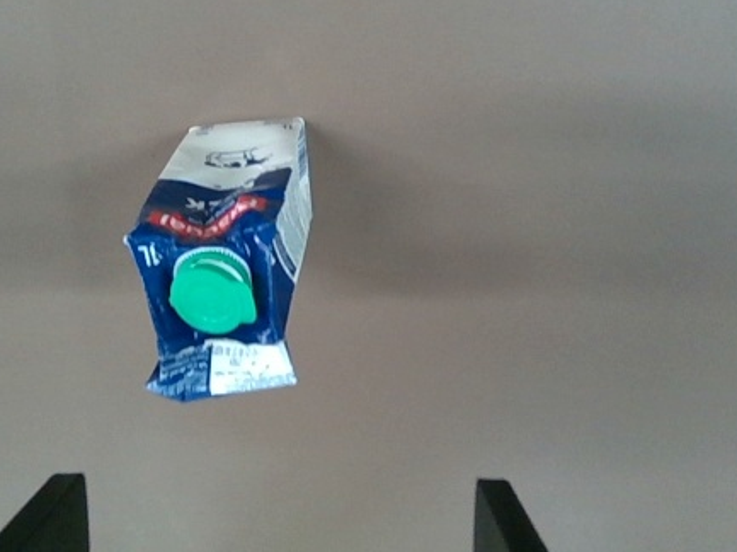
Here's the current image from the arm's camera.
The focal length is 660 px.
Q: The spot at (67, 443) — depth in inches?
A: 21 inches
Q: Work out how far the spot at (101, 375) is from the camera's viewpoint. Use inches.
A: 20 inches
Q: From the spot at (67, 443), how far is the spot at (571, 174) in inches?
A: 17 inches
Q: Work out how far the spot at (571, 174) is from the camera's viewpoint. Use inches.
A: 18 inches
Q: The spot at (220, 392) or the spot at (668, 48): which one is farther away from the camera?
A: The spot at (668, 48)
